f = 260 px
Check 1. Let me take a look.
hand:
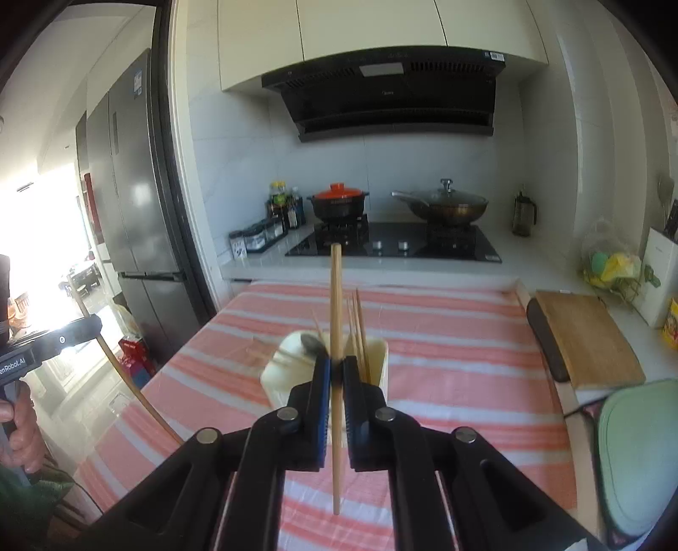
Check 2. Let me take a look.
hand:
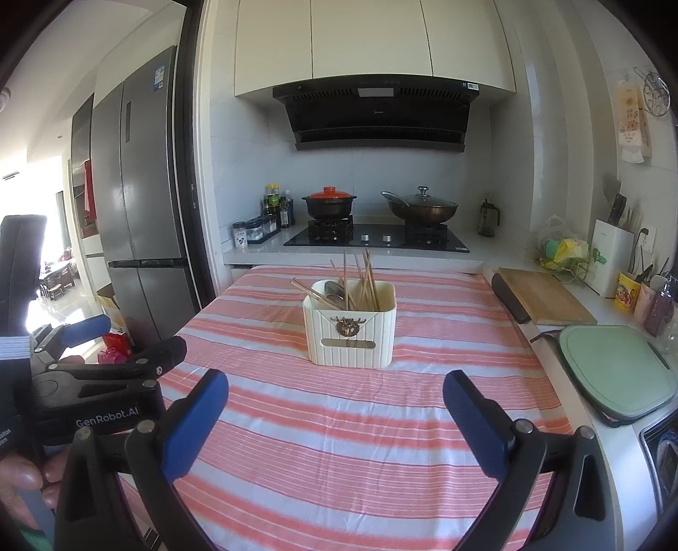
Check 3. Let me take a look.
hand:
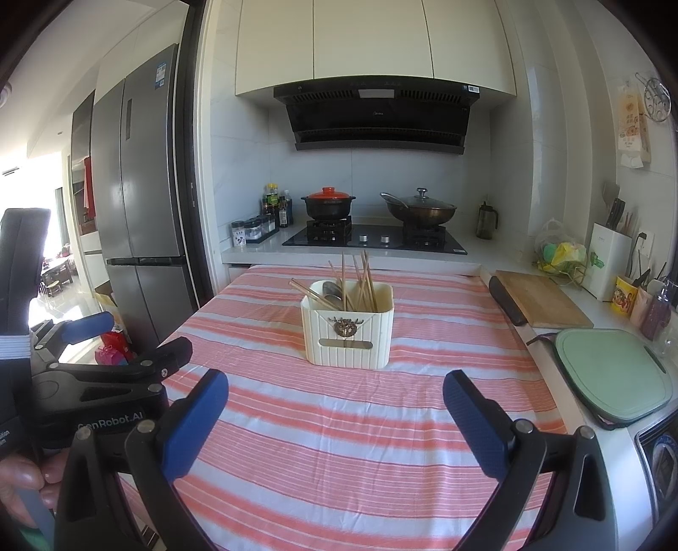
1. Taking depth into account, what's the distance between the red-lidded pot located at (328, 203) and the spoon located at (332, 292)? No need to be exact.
Roughly 68 cm in a straight line.
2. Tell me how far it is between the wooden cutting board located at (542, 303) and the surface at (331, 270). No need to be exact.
That's roughly 70 cm.
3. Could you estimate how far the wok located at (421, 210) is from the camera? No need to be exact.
Maybe 97 cm.
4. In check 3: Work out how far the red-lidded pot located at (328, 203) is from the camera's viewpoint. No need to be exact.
The red-lidded pot located at (328, 203) sits about 109 cm away.
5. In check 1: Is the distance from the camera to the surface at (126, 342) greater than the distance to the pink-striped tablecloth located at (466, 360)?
yes
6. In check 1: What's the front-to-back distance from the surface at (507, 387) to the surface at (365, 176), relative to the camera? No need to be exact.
The gap is 79 cm.
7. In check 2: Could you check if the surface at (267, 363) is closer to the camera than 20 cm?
no
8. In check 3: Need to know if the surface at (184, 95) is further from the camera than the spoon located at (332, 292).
yes
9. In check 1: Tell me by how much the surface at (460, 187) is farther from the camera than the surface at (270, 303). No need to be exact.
29 cm more distance.
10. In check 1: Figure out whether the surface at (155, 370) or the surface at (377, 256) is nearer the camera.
The surface at (377, 256), I think.
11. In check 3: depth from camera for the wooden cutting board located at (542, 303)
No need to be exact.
The wooden cutting board located at (542, 303) sits about 52 cm away.
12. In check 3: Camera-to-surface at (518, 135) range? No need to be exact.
Depth: 76 cm.
